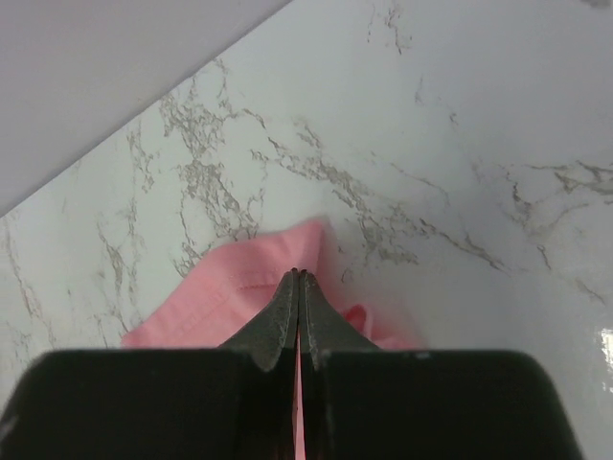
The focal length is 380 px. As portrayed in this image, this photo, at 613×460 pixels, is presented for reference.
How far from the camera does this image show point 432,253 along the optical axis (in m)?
0.14

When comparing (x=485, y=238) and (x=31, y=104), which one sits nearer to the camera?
(x=485, y=238)

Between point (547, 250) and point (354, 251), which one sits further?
point (354, 251)

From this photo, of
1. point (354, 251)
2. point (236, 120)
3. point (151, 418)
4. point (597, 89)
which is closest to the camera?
point (151, 418)

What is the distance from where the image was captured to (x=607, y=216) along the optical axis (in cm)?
10.9

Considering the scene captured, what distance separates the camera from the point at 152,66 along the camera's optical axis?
0.631 ft

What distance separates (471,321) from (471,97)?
0.254 feet

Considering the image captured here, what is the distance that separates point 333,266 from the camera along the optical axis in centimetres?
15.8

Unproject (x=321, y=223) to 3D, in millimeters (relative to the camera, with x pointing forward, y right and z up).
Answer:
(161, 7, 3)

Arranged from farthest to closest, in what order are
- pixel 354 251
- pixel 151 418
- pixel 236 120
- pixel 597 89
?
pixel 236 120 > pixel 354 251 > pixel 597 89 > pixel 151 418

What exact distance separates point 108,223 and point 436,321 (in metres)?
0.22

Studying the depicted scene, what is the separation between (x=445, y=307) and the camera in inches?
5.27

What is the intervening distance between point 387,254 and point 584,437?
0.269 ft

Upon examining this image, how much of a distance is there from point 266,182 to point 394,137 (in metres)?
0.06

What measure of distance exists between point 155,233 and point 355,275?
132 mm

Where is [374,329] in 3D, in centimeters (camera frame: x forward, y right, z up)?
(14.9, 2.7, -3.9)

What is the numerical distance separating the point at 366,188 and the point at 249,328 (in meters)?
0.08

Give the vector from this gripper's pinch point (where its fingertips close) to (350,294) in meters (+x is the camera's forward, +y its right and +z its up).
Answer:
(0.006, 0.021, -0.005)

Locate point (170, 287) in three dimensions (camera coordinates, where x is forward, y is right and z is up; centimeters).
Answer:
(21.7, -7.8, -3.3)

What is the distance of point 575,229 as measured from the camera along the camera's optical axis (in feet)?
0.37

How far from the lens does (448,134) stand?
0.13m

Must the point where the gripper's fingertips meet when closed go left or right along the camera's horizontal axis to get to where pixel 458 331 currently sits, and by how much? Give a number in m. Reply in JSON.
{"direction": "right", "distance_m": 0.056}

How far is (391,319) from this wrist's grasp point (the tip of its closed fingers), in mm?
38

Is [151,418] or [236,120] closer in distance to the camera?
[151,418]

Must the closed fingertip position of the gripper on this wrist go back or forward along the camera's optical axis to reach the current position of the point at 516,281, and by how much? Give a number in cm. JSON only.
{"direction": "back", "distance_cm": 2.8}

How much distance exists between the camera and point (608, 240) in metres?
0.11

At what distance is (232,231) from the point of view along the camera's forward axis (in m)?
0.19
